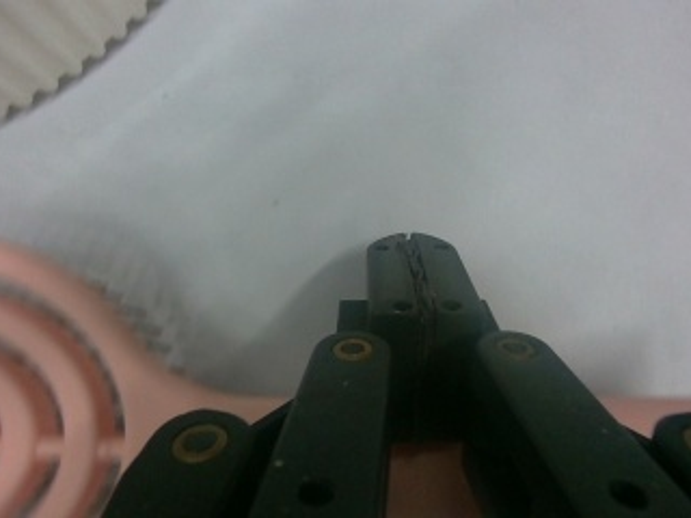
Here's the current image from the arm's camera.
Compare pixel (x=506, y=96) with the brush at (x=3, y=365): which one is closer to the camera?
Answer: the brush at (x=3, y=365)
Estimate the camera's range to pixel (x=631, y=171). Use meters. No need to be exact.
Answer: approximately 0.11 metres
Work out whether pixel (x=102, y=98) or pixel (x=63, y=404) is the more distant one.
Answer: pixel (x=102, y=98)
Could you estimate how far pixel (x=223, y=143) is from the camera? Use meters. No need to be exact.
Answer: approximately 0.12 metres
What is the distance between the camera and pixel (x=199, y=35)? Use meters. No need to be exact.
Answer: approximately 0.13 metres
depth of pixel (x=1, y=337)
Use meters. No need to be exact.
Answer: approximately 0.10 metres
What's the distance between the brush at (x=3, y=365) and pixel (x=199, y=35)? Use meters. No need to be exact.
Answer: approximately 0.09 metres
